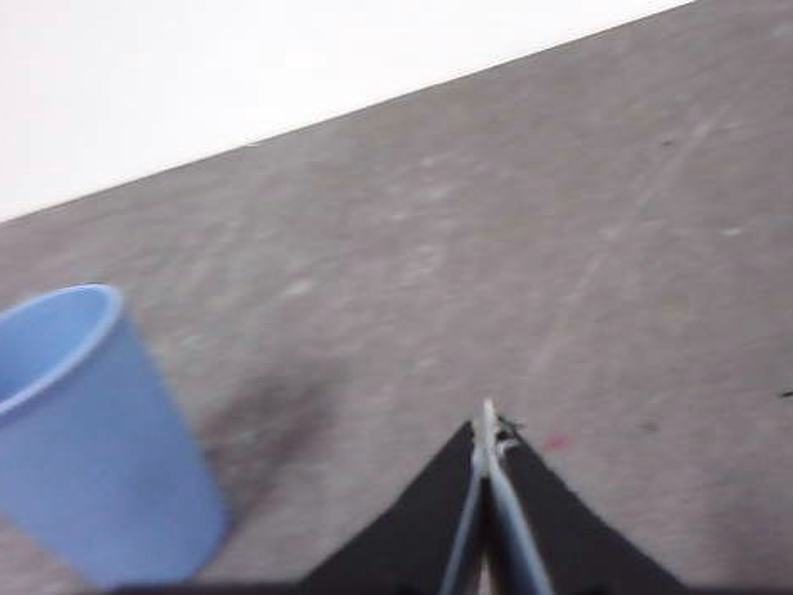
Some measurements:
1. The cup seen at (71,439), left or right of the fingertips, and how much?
It comes to 13.7 centimeters to the left.
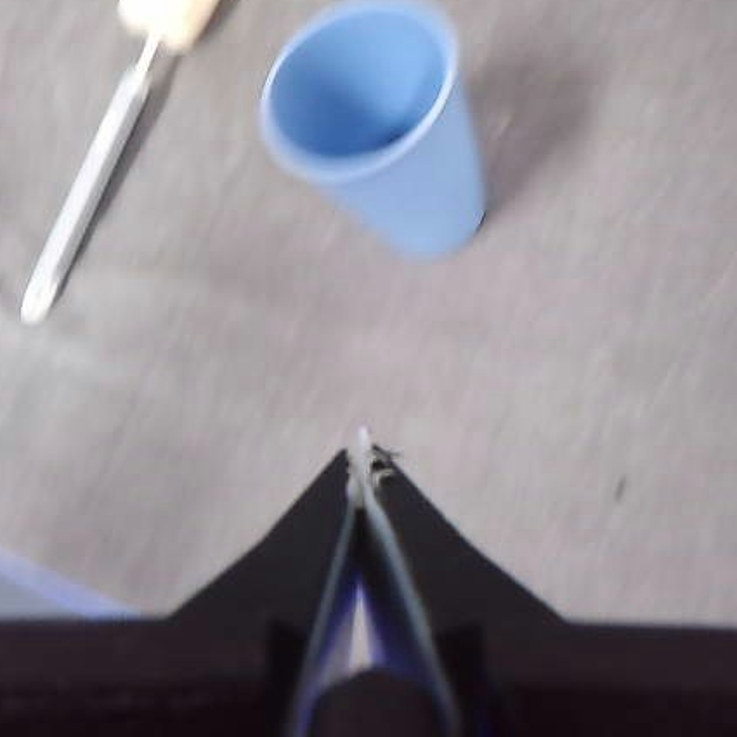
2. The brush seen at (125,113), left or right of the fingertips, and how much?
It comes to 14.9 centimeters to the left.
